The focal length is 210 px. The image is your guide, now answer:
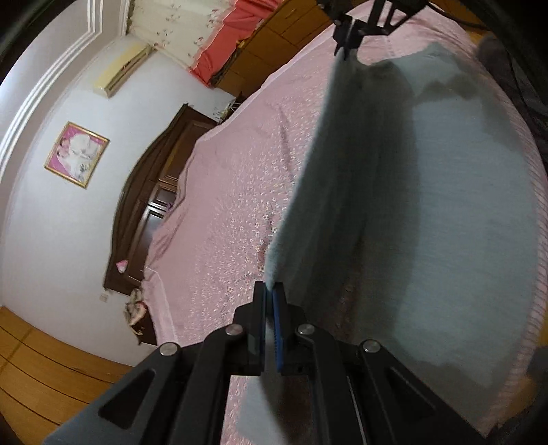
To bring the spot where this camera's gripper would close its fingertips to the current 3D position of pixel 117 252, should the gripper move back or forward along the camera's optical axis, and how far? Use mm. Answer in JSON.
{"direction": "forward", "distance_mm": 1551}

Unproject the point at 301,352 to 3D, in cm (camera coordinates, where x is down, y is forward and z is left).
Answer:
(4.5, 6.9, -1.4)

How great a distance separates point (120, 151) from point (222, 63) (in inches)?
57.97

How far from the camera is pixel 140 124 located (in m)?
1.714

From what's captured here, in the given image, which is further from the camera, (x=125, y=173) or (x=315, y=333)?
(x=125, y=173)

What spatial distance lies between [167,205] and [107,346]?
1858 millimetres

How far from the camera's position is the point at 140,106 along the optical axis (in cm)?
168.6

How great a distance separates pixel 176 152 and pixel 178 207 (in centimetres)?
75.3

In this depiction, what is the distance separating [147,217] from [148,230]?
11.8cm

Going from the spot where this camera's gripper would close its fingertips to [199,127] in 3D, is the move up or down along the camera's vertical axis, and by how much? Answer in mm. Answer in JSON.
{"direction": "up", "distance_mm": 1157}

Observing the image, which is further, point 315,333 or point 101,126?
point 101,126

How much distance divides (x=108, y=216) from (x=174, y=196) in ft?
2.448

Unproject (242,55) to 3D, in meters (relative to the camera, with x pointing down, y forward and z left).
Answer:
(-1.822, 1.545, 0.227)

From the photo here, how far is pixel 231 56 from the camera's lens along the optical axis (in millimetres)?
1627

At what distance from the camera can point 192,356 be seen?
0.065m

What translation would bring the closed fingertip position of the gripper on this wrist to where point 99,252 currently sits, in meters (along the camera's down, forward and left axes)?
(0.161, 1.505, 1.678)

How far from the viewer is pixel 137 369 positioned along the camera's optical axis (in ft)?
0.166

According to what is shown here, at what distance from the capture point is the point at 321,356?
0.200ft

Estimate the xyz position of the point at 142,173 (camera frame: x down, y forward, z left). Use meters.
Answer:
(-0.592, 1.731, 1.191)

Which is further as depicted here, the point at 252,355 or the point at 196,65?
the point at 196,65

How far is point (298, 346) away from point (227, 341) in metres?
0.027

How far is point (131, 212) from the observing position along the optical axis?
1.715 m

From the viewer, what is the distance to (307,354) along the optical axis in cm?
6.7

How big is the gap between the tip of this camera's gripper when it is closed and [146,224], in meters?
1.980

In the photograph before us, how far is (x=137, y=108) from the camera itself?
1.669 m
